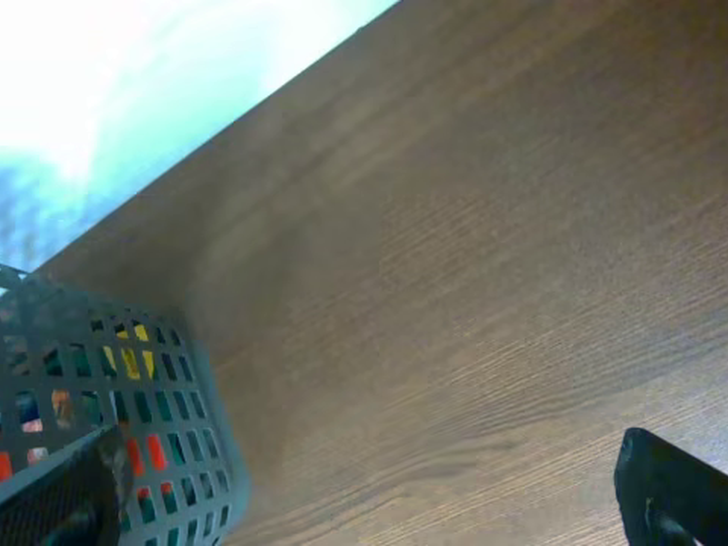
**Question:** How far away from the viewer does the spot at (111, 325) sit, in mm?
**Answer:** ~402mm

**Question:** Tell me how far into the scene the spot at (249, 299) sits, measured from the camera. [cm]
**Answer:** ~49.7cm

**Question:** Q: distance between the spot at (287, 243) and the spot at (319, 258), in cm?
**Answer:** ~4.0cm

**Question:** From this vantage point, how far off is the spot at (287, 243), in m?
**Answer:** ~0.492m

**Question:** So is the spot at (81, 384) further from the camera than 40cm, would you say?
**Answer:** no

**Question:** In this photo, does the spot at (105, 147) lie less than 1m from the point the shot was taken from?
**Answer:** yes

